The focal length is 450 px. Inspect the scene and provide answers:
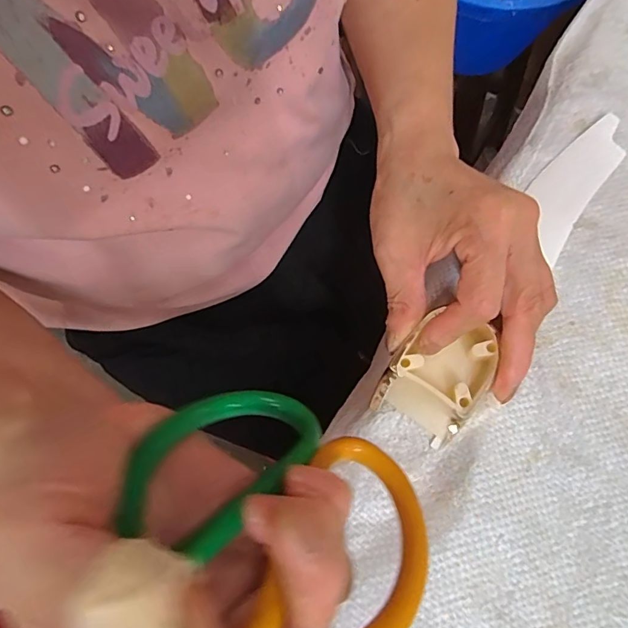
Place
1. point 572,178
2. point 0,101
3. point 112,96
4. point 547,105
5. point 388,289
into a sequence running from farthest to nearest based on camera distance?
point 547,105 > point 572,178 > point 388,289 > point 112,96 > point 0,101

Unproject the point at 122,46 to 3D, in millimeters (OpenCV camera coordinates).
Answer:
(-74, -105, 190)

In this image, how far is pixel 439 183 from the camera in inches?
8.06

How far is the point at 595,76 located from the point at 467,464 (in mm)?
267

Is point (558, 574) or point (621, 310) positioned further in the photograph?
point (621, 310)

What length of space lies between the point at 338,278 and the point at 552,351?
0.611ft

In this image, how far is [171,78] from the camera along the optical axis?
0.657 feet

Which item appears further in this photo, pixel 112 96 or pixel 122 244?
pixel 122 244

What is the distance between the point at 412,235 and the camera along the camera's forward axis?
0.212 meters

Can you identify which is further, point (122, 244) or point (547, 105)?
point (547, 105)

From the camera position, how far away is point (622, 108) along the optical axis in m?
0.275

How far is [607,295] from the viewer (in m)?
0.238

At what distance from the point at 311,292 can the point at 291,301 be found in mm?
19

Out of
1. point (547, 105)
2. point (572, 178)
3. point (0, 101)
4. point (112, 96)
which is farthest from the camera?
point (547, 105)

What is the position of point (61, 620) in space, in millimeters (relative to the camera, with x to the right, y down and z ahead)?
(-50, 62, 93)

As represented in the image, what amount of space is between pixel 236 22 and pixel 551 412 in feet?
0.760

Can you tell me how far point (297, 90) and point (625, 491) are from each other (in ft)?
0.873

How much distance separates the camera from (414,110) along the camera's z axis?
23.0cm

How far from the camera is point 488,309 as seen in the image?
190 mm

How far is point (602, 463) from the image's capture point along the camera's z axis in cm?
20.8

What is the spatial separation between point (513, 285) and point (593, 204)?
0.354 ft

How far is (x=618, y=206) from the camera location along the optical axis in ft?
0.837

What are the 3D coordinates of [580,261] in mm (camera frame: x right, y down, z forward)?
(154, -30, 245)
